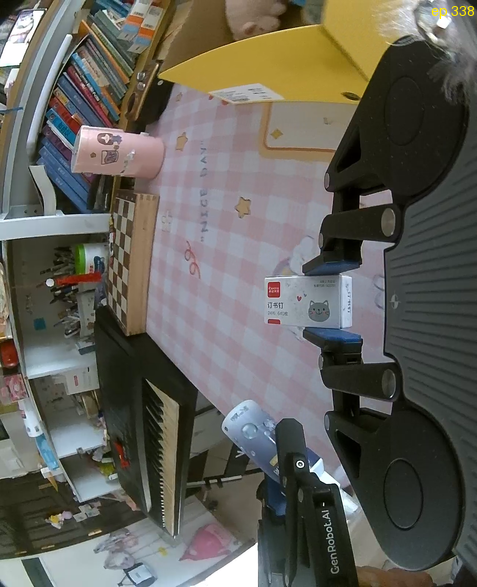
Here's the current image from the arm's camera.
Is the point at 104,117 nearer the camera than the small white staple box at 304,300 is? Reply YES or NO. NO
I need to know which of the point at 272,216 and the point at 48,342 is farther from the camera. the point at 48,342
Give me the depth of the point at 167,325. around 48.6cm
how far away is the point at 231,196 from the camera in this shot around 32.6cm
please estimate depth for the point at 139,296 around 51.6cm
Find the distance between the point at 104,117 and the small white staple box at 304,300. around 66.3cm
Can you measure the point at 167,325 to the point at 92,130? around 37.5cm
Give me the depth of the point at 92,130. around 33.6cm
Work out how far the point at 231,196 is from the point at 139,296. around 29.3cm
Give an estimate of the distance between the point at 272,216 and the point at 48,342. around 83.5cm
